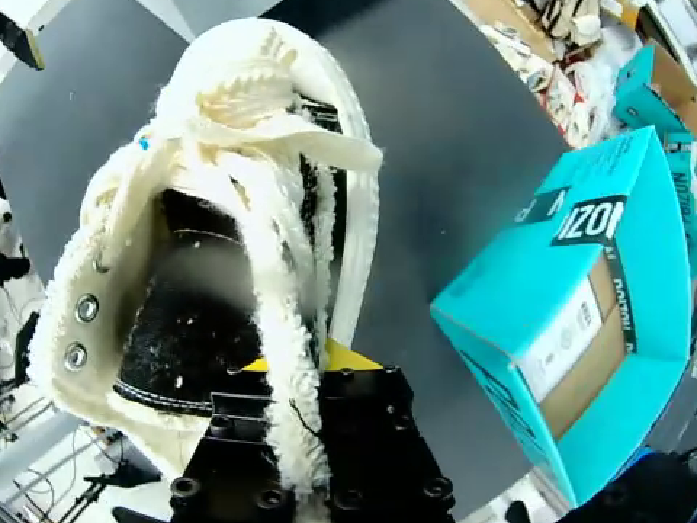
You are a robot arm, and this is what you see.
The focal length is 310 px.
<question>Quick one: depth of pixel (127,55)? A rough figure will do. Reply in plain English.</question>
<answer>247 millimetres, roughly.</answer>
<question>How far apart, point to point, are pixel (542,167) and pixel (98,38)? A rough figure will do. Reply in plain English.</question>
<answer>Roughly 639 millimetres.</answer>
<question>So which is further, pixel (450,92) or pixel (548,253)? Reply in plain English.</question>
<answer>It's pixel (450,92).</answer>
